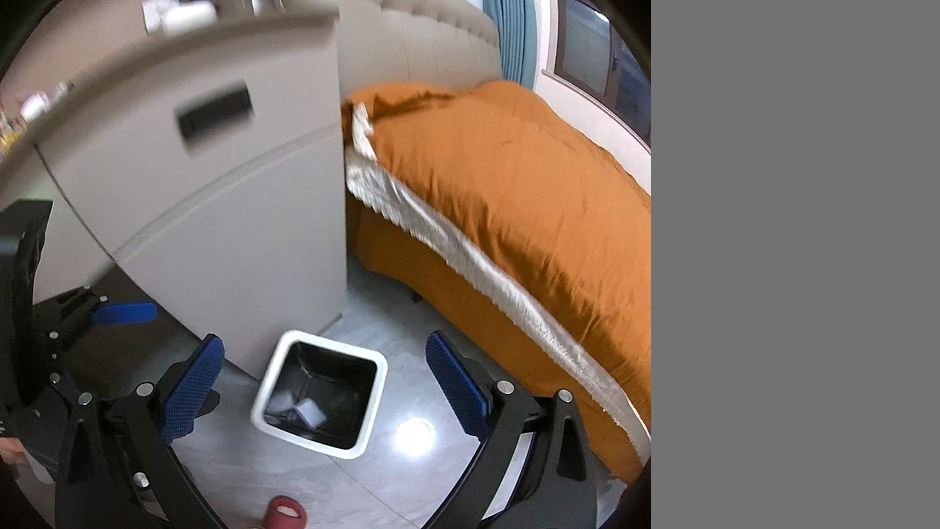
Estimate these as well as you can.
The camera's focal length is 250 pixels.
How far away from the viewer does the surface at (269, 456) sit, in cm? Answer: Looks like 54.2 centimeters.
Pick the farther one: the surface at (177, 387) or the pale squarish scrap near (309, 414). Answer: It's the pale squarish scrap near (309, 414).
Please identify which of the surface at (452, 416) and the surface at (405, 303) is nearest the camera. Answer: the surface at (452, 416)
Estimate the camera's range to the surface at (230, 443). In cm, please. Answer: Close to 56.4 centimeters.
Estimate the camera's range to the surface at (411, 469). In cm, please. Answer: Looks like 48.5 centimeters.
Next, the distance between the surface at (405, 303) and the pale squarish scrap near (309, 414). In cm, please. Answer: It comes to 46.7 centimeters.
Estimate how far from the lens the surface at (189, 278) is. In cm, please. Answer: 28.2 centimeters or so.
